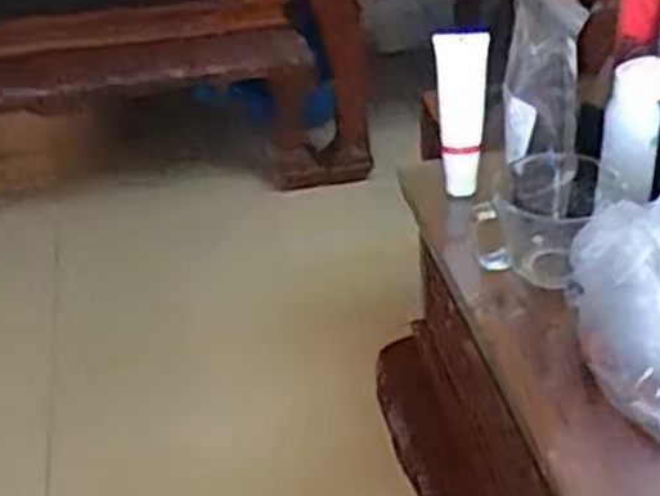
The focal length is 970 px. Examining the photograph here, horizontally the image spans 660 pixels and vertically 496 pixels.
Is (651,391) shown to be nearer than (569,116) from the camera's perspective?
Yes

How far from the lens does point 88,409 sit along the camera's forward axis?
1707 mm

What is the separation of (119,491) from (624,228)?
1236mm

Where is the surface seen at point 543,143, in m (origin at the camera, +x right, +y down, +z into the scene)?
(0.181, -0.089, 0.811)

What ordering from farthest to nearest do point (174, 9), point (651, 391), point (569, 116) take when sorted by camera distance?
point (174, 9) > point (569, 116) > point (651, 391)

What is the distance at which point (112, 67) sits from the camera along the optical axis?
2022 mm

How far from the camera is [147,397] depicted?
172.9cm

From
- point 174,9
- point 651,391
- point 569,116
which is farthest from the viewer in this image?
point 174,9

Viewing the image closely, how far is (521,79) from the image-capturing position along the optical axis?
0.80 m

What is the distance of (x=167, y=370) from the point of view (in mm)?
1736

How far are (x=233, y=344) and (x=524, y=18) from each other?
1.02 metres

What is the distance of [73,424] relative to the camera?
167.4 centimetres

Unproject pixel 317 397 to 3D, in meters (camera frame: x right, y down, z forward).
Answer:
(-0.016, 0.225, 1.502)

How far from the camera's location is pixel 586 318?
2.118 feet

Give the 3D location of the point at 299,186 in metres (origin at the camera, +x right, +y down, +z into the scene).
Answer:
(-0.064, -0.137, 2.190)

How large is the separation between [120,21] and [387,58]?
28.25 inches

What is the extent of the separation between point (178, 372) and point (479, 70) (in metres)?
1.04

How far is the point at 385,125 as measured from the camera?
2298mm

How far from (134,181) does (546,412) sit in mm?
1560

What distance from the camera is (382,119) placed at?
7.519 ft

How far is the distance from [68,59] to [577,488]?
1584mm
